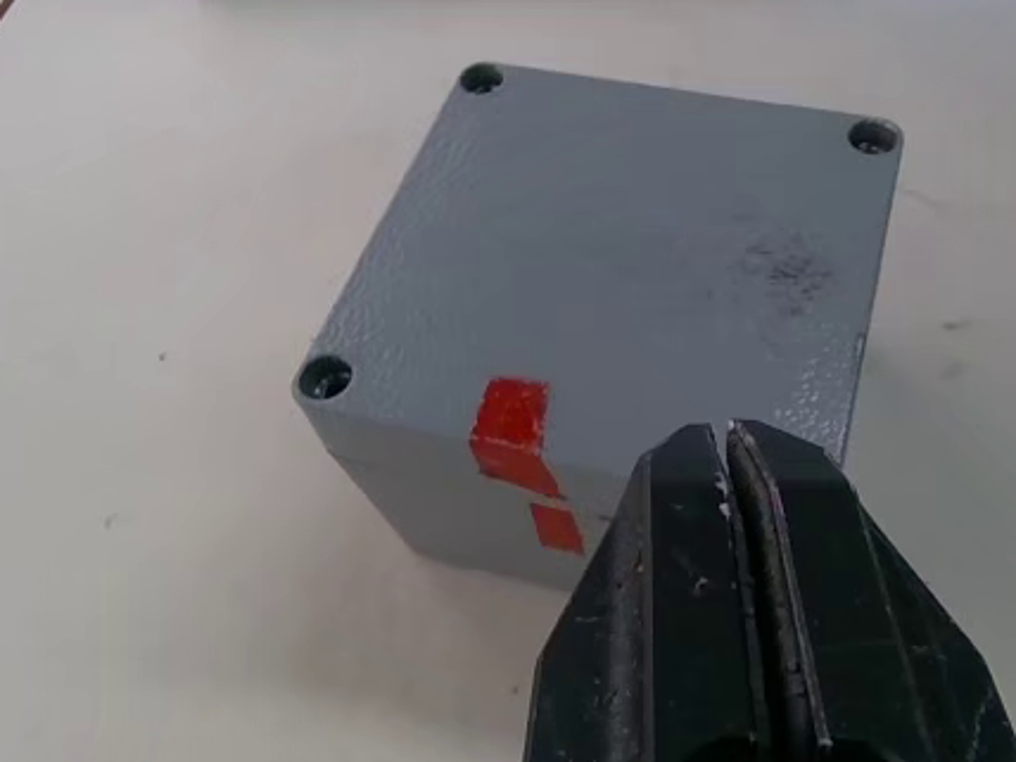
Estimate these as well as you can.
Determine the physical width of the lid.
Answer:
7.5 cm.
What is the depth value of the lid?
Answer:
14.0 cm.
